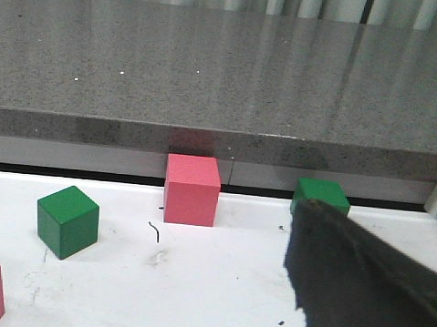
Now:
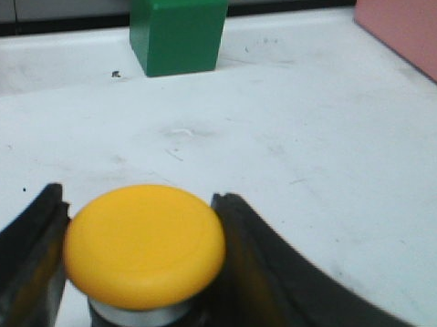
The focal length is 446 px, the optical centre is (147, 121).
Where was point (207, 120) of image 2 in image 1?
hidden
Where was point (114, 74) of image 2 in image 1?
[280, 227]
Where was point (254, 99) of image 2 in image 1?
hidden
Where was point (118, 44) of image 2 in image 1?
[282, 209]
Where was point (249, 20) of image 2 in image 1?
[364, 209]
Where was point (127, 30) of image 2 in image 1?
[288, 202]
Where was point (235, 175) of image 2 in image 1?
hidden
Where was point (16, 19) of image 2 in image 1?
[228, 184]
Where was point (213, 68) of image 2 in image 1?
hidden
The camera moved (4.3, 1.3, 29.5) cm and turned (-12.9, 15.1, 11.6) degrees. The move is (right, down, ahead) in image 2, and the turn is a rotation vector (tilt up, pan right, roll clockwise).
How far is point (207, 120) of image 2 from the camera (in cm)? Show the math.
In image 1: hidden, so can't triangulate
Estimated depth ≈ 26.0 cm
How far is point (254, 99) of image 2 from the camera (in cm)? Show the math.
In image 1: hidden, so can't triangulate
Estimated depth ≈ 27.9 cm
